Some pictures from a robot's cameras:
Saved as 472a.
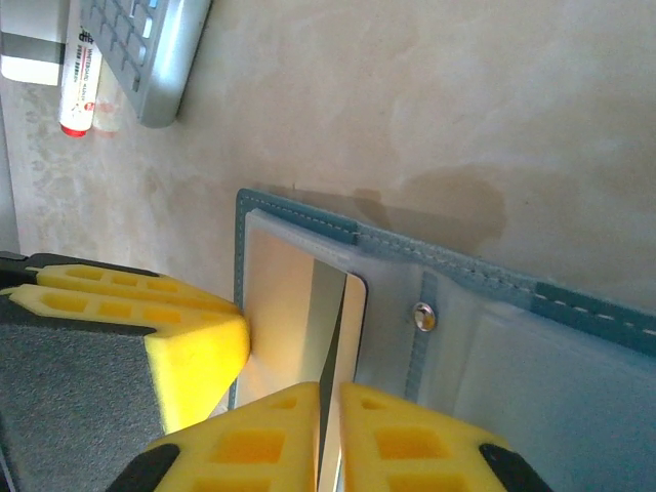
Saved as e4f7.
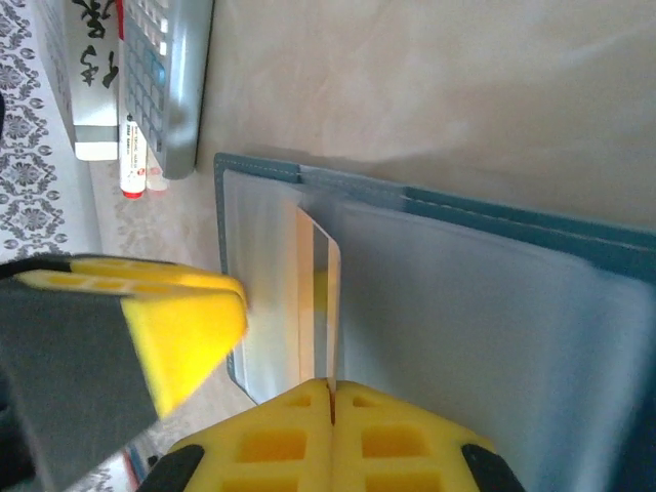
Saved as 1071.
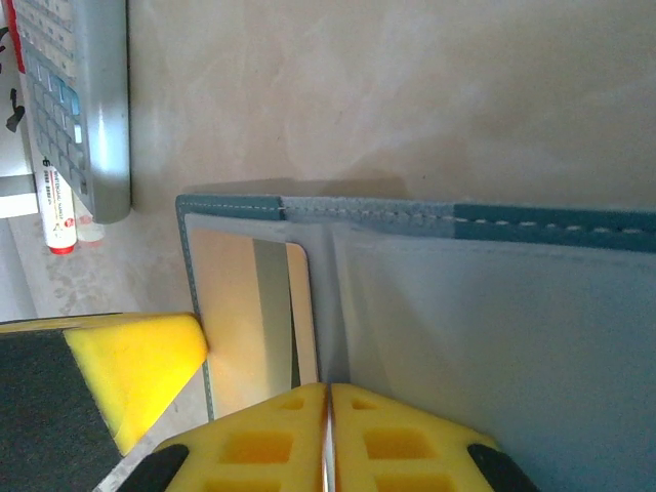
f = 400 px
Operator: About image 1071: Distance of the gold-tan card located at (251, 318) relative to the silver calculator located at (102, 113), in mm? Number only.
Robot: 92
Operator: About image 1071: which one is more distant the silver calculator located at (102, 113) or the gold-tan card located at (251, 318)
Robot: silver calculator
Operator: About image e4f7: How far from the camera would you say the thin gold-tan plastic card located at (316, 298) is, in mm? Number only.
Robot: 122
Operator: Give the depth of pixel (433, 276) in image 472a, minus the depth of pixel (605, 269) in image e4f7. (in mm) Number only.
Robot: 26
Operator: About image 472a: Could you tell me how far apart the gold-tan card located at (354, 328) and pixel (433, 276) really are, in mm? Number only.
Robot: 25
